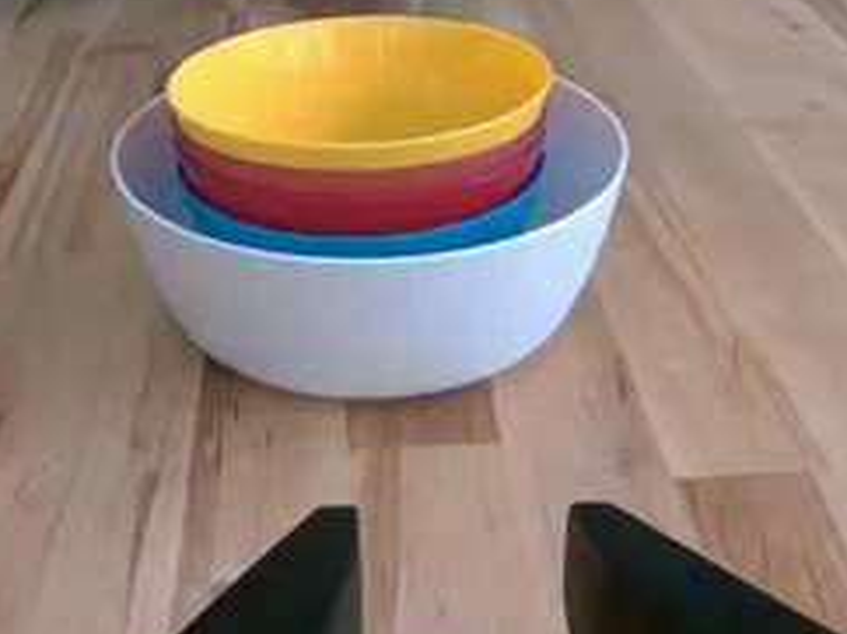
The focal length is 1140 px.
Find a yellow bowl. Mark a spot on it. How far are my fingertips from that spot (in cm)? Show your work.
Where the fingertips would meet: at (475, 545), depth ≈ 10.9 cm
Yellow bowl: at (337, 92), depth ≈ 40.0 cm
Forward = object depth − fingertip depth = 40.0 − 10.9 = 29.1 cm
Right of the fingertips ≈ -2.0 cm
Down from the fingertips ≈ -10.9 cm
Total distance = √(forward² + right² + down²) = √(29.1² + (-2.0)² + (-10.9)²) = 31.1 cm
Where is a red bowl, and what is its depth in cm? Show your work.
Position in the image: (407, 197)
Edges: (195, 190), (531, 173)
Size in the image = √((531 − 195)² + (190 − 173)²) = 336 px
True size ≈ 9.8 cm
Depth = focal length × true size ÷ size in the image = 1140 × 9.8 ÷ 336 = 33.2 cm
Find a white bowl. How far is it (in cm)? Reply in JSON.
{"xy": [330, 327], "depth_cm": 31.0}
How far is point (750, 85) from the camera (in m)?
0.543
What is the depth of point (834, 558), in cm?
28.5
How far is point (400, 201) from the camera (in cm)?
31.3
